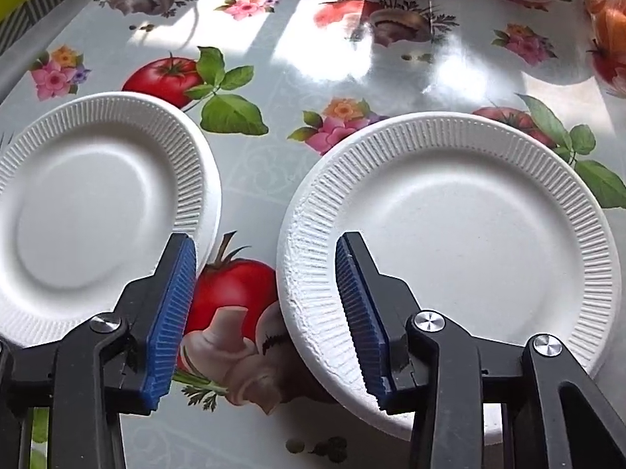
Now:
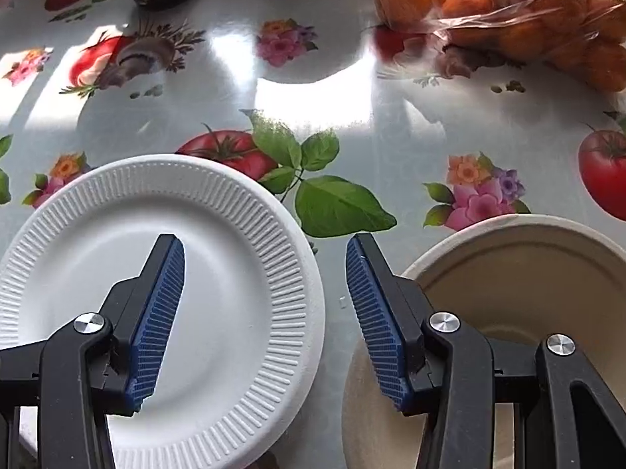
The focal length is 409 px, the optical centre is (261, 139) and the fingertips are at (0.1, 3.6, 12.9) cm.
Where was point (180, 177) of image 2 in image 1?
[494, 138]
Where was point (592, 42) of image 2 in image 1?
out of view
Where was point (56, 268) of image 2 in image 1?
[366, 208]
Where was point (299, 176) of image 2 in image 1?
[573, 157]
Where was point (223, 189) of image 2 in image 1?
[532, 155]
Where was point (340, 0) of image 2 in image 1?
[561, 21]
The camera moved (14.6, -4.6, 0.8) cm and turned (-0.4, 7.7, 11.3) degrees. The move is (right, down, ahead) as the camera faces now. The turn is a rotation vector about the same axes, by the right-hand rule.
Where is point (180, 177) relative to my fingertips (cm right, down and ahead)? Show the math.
Same point in image 1: (494, 138)
Lens distortion: too large to triangulate
Depth by eye: about 21.7 cm
Right of the camera = (x - centre x) * depth / focal length = (180 - 261) * 21.7 / 409 = -4.3 cm
Down from the camera = (y - centre y) * depth / focal length = (177 - 139) * 21.7 / 409 = 2.0 cm
Offset = (right, down, depth) - fingertips = (-4.3, 2.0, 21.7) - (0.1, 3.6, 12.9) = (-4.4, -1.6, 8.8) cm
Would closing now pinch that exact spot? no
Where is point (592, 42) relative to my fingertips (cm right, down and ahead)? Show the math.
Same point in image 1: out of view, so can't triangulate
Depth by eye: about 20.2 cm
Right of the camera: about 22.2 cm
Down from the camera: about -6.5 cm
Offset = (right, down, depth) - fingertips = (22.2, -6.5, 20.2) - (0.1, 3.6, 12.9) = (22.1, -10.1, 7.3) cm
Would closing now pinch that exact spot? no
